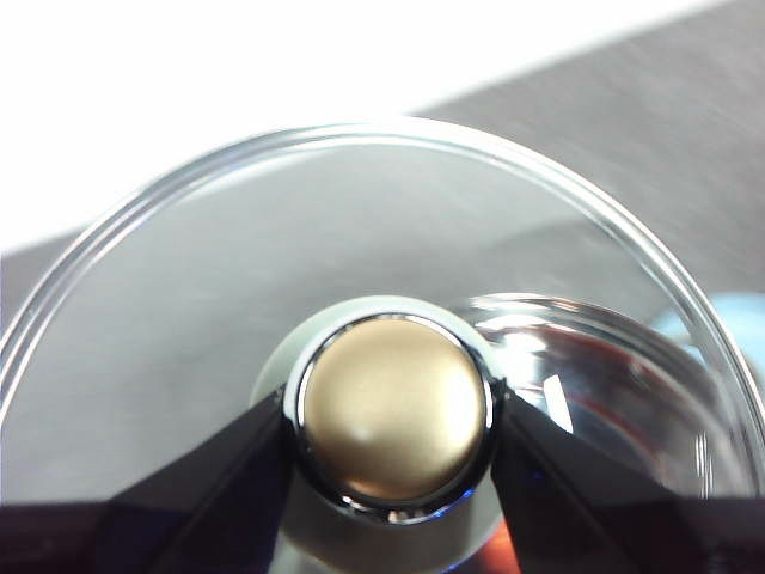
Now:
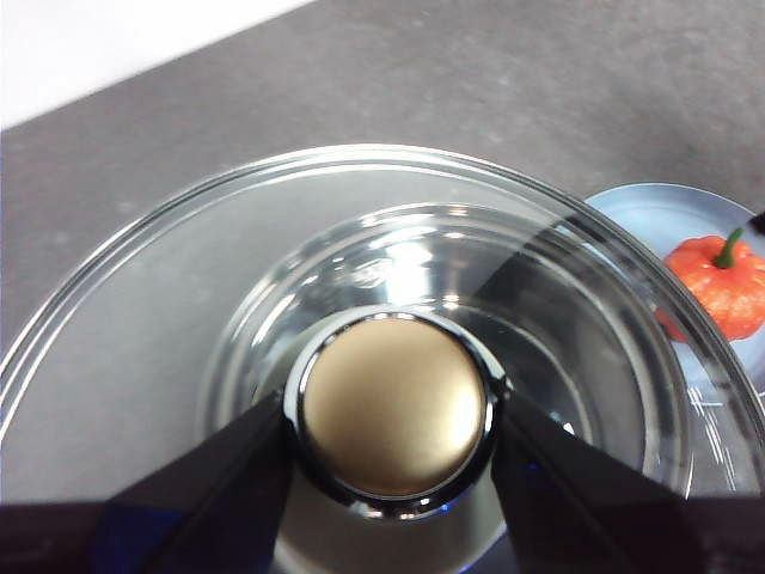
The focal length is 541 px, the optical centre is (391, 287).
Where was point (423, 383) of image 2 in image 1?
moved
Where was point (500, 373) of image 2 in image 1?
moved
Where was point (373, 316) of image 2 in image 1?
moved
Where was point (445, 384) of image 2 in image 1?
moved
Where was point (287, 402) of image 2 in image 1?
moved
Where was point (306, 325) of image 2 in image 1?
hidden
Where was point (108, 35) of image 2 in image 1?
[258, 128]
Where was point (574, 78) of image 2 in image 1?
[676, 188]
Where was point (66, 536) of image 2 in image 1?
on the gripper
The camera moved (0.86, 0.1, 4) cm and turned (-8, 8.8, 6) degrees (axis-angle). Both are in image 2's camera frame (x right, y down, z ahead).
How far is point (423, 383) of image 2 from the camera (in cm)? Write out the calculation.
Same point in image 1: it moved, so can't triangulate
Depth by eye ≈ 10.7 cm
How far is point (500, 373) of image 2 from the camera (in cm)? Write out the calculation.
Same point in image 1: it moved, so can't triangulate
Depth by eye ≈ 11.7 cm
